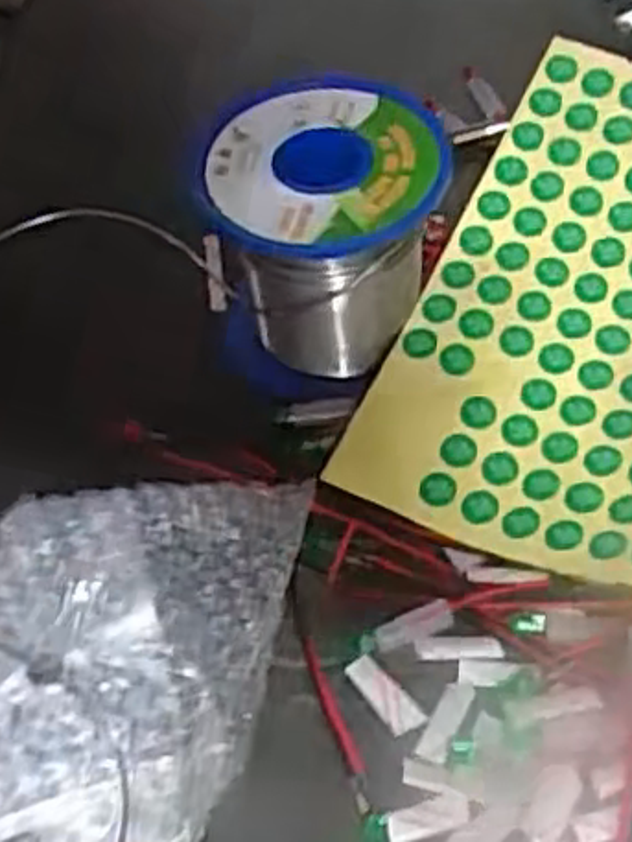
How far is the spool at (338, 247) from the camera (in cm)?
30.4
